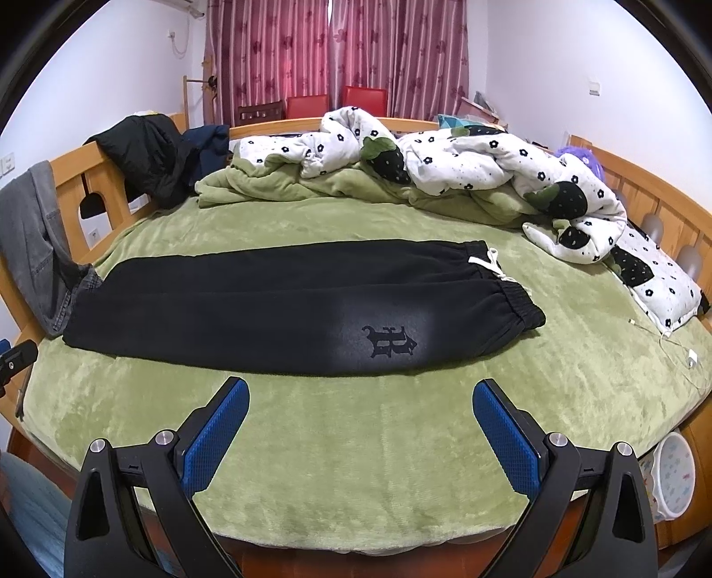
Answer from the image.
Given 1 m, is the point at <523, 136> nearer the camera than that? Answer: No.
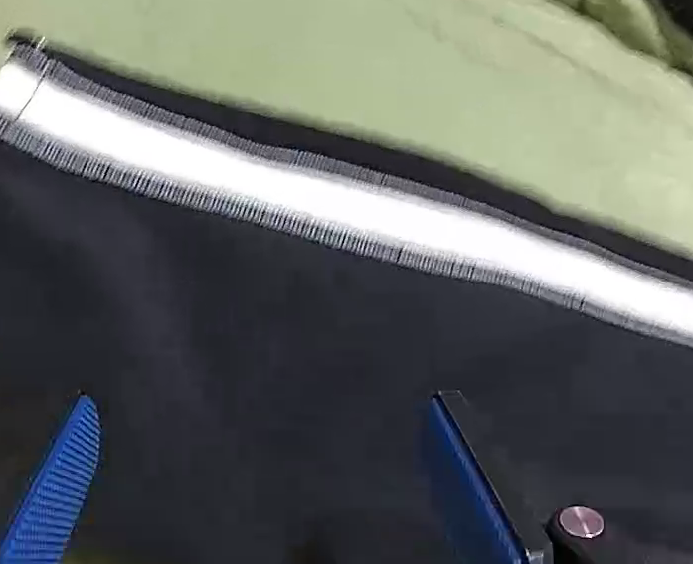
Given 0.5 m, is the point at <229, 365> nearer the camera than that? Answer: Yes.
